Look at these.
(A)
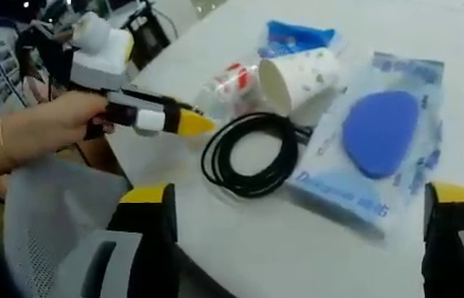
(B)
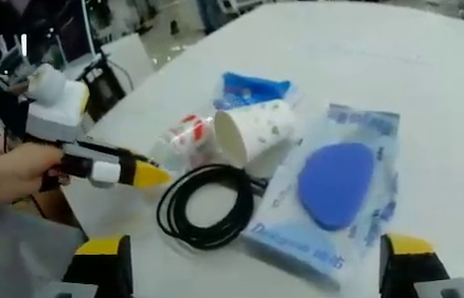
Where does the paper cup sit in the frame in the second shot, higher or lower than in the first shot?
lower
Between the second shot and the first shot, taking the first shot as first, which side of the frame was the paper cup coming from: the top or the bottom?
the top
